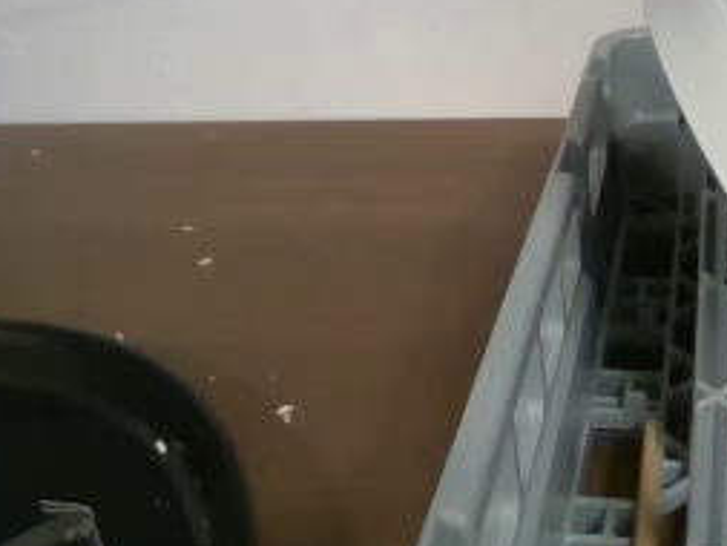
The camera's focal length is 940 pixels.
Checking: how far is the point at <79, 125> from my camera right now? 72.1 centimetres
How far is the point at <33, 61> from where the picture was taken? 70.1 centimetres
What depth does the camera see the point at <122, 260> at? 53.8 centimetres
Depth of the point at <90, 507> from the viewer? 37.0 centimetres
Quick one: the point at <21, 191> or the point at <650, 294>, which is farther out from the camera? the point at <21, 191>
Guess how far the point at <550, 248> is from the lens. 28.3 centimetres
How far from the point at <122, 260> is the point at <79, 125>? 22.2 centimetres
Can you measure the point at <21, 191> to the point at <550, 248>? 44.5 centimetres
